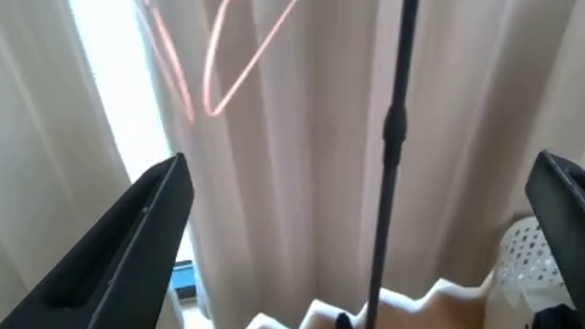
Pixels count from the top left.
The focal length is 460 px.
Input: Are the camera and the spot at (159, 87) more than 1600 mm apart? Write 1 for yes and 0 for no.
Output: 0
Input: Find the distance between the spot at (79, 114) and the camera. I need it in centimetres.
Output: 79.4 cm.
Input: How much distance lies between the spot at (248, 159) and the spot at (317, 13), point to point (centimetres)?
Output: 30.5 cm.
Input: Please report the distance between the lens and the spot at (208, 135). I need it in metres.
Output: 0.866 m.
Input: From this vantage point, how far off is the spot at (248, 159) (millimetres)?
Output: 921 mm.
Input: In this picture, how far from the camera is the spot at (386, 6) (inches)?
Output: 29.3 in.
